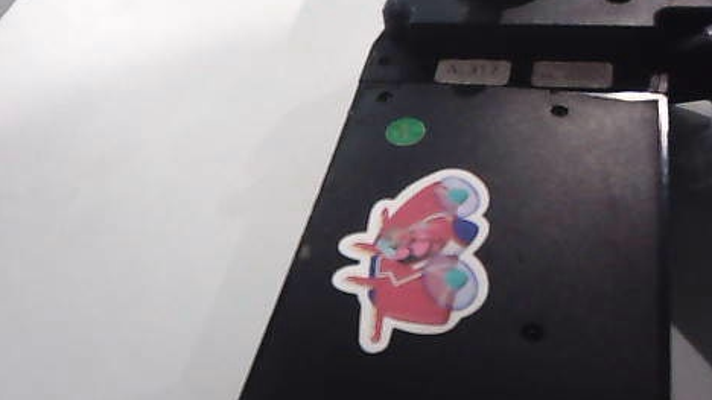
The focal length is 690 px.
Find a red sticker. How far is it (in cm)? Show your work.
Pixel: (413, 260)
Edges: (347, 292), (487, 230)
Size in the image = sqrt((487 - 347)^2 + (292 - 230)^2) = 153 px
Actual size ≈ 3.5 cm
Depth = focal length * actual size / size in the image = 690 * 3.5 / 153 = 15.8 cm
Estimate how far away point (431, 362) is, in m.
0.134
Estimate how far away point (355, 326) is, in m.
0.141
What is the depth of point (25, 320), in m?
0.177
